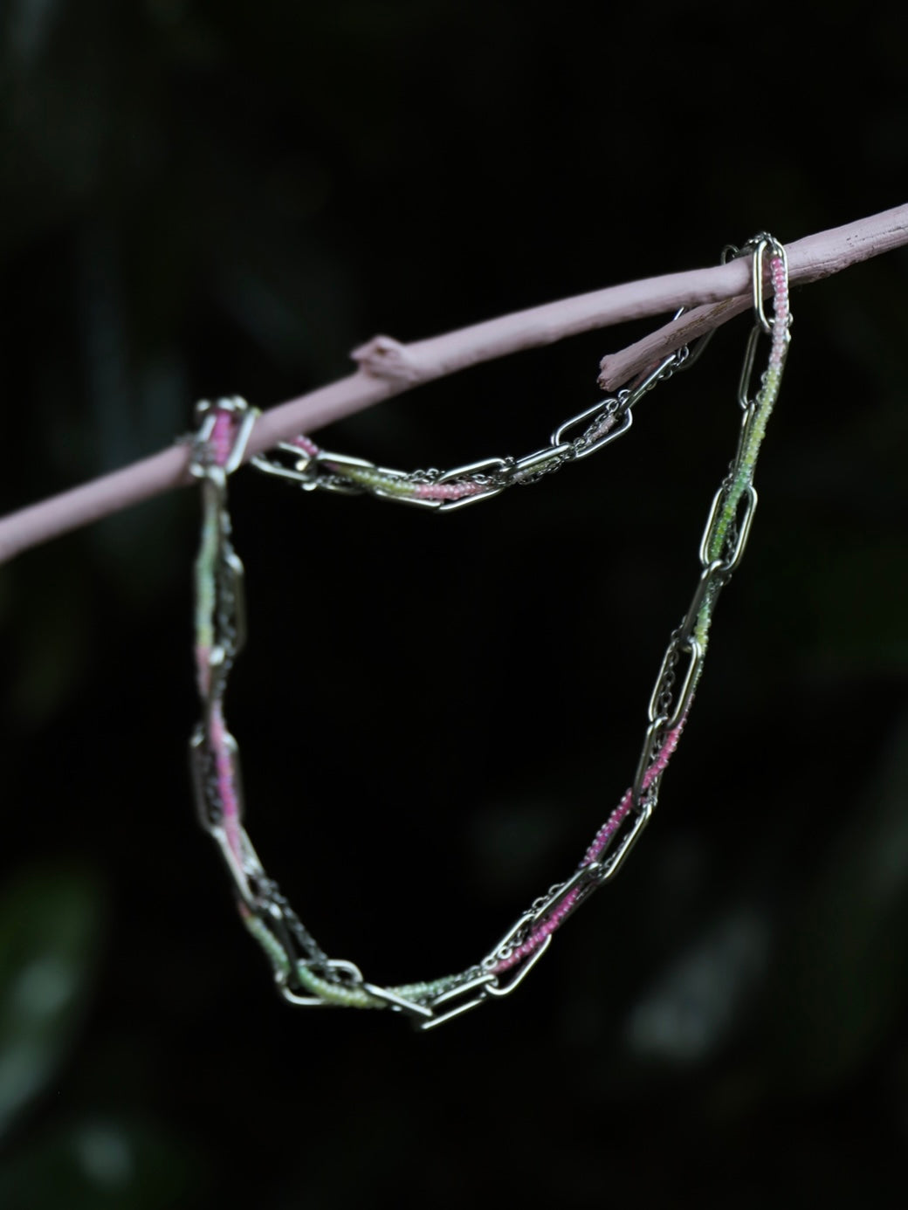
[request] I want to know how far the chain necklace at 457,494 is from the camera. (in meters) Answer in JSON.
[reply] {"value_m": 0.354}
